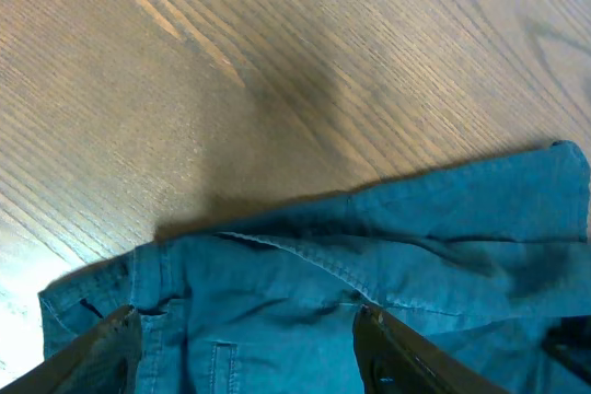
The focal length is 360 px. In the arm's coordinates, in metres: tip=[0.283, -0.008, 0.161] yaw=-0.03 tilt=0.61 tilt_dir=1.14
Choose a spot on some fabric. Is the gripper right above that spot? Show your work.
Fabric: at (454, 245)
Spot straight below the gripper: (188, 269)
Gap right in the picture ~ 0.227 m
Gap up in the picture ~ 0.017 m
Picture right, in the arm's axes = (cos(yaw), sin(yaw)) = (cos(-0.03), sin(-0.03)) = (1.000, -0.030)
Picture up, in the arm's axes = (-sin(yaw), cos(yaw)) = (0.030, 1.000)
Move = gap right * picture right + gap up * picture up = 0.227 * (1.000, -0.030) + 0.017 * (0.030, 1.000) = (0.228, 0.010) m
Target = tip + move = (0.283, -0.008) + (0.228, 0.010) = (0.511, 0.002) m
Length of the move = sqrt(0.228**2 + 0.010**2) = 0.228 m
Lined up (within 0.02 m)? 0.228 >= 0.02, so no
